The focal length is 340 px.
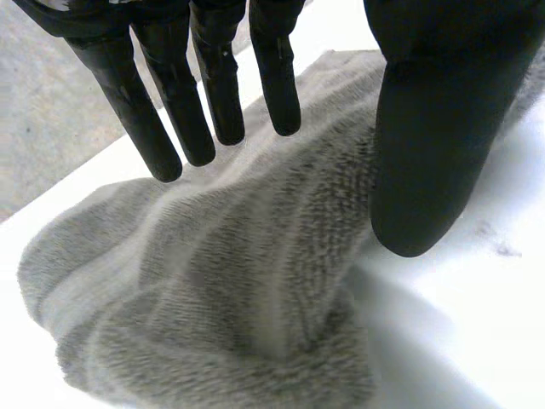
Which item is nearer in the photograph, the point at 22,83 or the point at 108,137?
the point at 22,83

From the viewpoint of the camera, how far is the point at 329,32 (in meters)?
0.514

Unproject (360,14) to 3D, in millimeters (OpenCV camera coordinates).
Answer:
(135, -297, 512)

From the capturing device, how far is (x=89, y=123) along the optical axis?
631 mm

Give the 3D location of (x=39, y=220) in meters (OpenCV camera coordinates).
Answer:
(-0.354, 0.020, 0.502)

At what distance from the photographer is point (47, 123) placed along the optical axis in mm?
595

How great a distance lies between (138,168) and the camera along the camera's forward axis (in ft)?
1.499

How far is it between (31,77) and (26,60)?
2.8cm

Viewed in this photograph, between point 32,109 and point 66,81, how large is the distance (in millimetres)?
76

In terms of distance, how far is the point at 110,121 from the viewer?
64.8 centimetres

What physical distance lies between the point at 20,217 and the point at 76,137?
17.2cm

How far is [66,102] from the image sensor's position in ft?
1.971

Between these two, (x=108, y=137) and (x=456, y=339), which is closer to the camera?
(x=456, y=339)

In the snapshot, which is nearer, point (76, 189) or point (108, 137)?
point (76, 189)

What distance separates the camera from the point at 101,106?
63.3 cm

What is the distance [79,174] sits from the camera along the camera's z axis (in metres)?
0.597

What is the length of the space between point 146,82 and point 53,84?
158 millimetres

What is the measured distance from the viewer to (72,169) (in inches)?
25.08

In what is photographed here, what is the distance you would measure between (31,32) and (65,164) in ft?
0.731

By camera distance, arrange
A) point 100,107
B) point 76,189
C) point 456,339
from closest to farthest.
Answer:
1. point 456,339
2. point 76,189
3. point 100,107

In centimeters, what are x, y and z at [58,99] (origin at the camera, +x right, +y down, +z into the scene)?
(-38.5, -19.4, 59.3)

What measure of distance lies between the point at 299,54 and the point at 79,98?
0.412 metres

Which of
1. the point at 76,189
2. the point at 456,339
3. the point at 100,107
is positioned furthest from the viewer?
the point at 100,107
